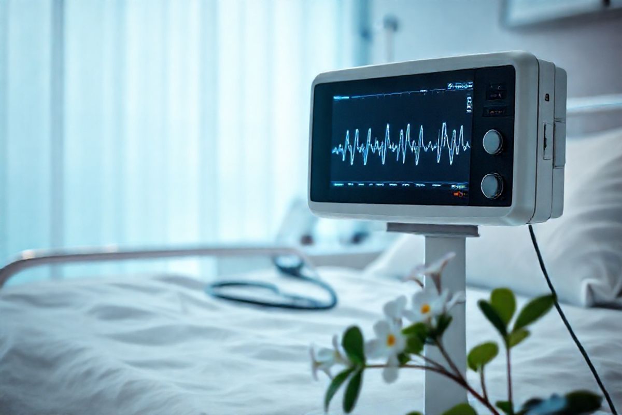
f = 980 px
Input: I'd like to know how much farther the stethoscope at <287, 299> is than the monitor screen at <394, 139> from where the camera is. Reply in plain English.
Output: Looks like 34.2 inches.
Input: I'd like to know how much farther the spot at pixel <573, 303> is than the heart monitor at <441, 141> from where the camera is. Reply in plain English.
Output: Looks like 28.9 inches.
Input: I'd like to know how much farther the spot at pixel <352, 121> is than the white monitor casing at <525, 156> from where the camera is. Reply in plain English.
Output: Looks like 6.2 inches.
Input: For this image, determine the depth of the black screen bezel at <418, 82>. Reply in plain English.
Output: 43.3 inches.
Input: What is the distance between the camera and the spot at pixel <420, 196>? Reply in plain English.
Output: Maybe 43.5 inches.
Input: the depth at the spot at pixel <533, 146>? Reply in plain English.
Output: 40.3 inches.
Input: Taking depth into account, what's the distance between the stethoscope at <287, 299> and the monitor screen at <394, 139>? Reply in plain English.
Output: Roughly 36.1 inches.
